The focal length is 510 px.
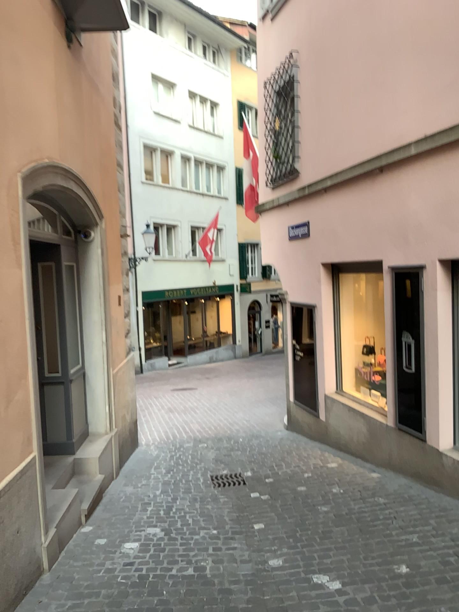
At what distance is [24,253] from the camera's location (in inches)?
126

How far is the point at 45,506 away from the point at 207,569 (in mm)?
1221

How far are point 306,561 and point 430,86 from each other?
3.99 metres

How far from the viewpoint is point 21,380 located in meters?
3.17

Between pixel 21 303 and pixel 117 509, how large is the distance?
2262mm

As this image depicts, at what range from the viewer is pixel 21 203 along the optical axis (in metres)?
3.20

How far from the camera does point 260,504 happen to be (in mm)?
4605

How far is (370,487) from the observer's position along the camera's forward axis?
191 inches

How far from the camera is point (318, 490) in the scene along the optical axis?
489cm

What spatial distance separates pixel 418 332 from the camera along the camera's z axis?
479cm

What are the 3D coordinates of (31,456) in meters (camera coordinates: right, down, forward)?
(-1.25, 0.96, 3.22)

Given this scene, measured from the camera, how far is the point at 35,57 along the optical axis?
12.2ft

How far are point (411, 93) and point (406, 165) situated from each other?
635 millimetres

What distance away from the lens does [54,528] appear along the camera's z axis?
3.73 meters

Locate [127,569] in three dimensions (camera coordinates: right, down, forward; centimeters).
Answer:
(-70, 178, 344)

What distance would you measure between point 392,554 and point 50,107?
4.14 m

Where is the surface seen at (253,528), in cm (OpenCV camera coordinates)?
(18, 179, 409)
